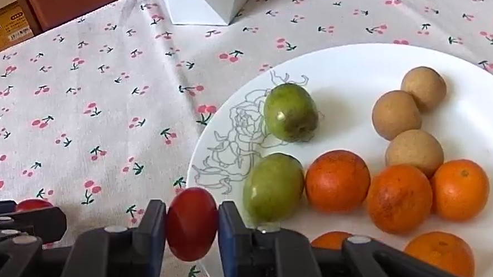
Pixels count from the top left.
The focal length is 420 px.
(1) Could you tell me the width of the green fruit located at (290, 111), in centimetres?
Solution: Roughly 2.9 centimetres
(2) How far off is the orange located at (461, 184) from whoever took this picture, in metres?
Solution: Roughly 0.154 metres
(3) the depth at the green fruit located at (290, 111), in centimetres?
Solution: Roughly 21.3 centimetres
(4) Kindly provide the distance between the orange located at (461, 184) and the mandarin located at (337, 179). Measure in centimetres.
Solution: Roughly 5.9 centimetres
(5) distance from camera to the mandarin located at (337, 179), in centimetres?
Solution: Roughly 17.7 centimetres
